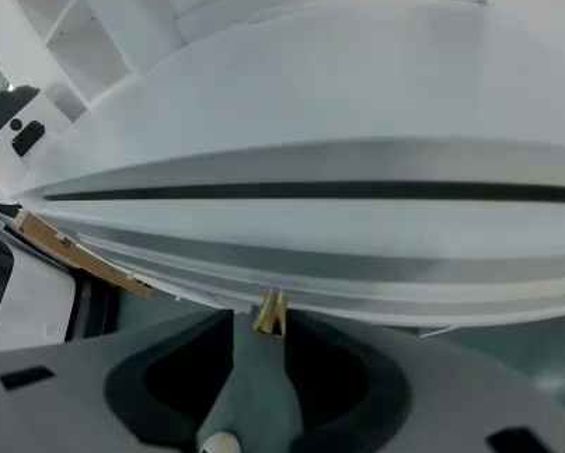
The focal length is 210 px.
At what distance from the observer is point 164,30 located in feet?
1.23

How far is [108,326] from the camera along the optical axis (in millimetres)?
869

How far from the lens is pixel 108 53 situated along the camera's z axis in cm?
42.6

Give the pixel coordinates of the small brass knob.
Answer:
(269, 312)

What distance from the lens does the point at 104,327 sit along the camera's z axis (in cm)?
82.3

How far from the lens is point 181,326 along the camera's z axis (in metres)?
0.07

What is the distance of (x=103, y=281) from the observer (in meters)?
0.87

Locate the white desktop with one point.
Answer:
(372, 90)

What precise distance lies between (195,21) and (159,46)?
13.0 cm

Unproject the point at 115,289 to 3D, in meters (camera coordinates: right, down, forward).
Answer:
(-0.893, 0.365, 0.930)

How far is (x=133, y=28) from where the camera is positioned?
0.29m

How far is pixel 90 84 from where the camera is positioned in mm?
406

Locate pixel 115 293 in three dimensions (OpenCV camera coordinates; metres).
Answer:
(-0.893, 0.389, 0.928)

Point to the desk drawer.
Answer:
(400, 239)
